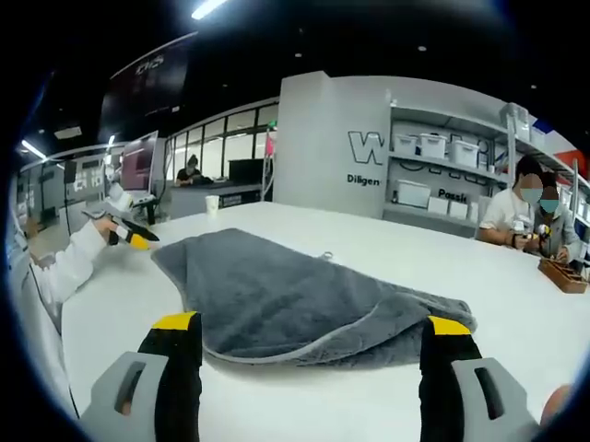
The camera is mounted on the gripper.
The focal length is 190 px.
camera-to-spot at pixel 230,120 distance - 12.8 ft
camera-to-spot at pixel 289,260 distance - 1.5 ft
camera-to-spot at pixel 312,126 distance - 8.5 ft
camera-to-spot at pixel 380,164 distance - 7.9 ft
camera-to-spot at pixel 167,142 distance - 16.5 ft
camera-to-spot at pixel 182,147 distance - 16.2 ft
camera-to-spot at pixel 433,85 distance - 5.6 ft
line length the spot at pixel 312,126 to the spot at pixel 230,120 - 8.5 ft
